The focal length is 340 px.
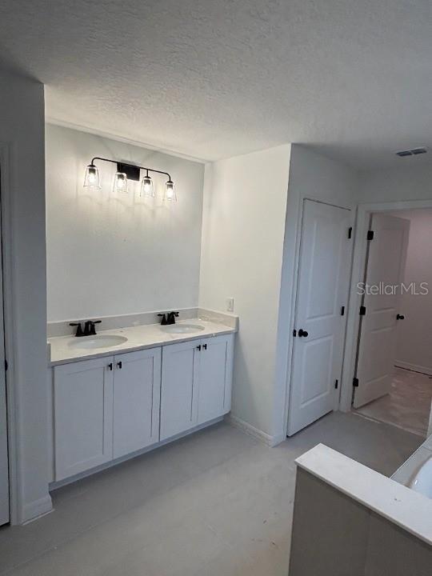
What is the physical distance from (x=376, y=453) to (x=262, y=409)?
96 centimetres

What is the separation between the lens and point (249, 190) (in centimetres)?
286

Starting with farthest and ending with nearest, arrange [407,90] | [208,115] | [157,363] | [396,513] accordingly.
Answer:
[157,363] → [208,115] → [407,90] → [396,513]

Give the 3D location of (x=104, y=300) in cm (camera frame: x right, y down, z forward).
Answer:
(-90, 10, 273)

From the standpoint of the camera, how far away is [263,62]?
1468 mm

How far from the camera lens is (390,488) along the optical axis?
1.14 metres

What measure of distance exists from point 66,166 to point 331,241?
2.24 m

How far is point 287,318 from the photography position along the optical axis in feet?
9.07

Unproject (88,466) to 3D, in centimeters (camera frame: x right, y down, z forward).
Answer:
(-83, 117, 222)

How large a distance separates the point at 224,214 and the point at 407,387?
3174 mm

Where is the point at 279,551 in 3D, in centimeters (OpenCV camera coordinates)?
(34, 140, 180)

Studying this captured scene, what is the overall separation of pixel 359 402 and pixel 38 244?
3294 mm

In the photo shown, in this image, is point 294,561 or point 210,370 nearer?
point 294,561

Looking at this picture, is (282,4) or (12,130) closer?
(282,4)

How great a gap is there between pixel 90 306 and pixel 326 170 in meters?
2.25

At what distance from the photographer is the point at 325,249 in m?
2.98

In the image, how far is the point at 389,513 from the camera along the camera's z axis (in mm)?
1017

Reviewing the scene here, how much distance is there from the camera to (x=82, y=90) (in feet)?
6.04

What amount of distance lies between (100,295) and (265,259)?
1351 millimetres

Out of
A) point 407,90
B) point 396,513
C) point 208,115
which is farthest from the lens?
point 208,115

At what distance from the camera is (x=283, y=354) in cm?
279

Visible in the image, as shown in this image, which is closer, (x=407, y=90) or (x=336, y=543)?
(x=336, y=543)

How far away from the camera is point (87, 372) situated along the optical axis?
7.03 ft
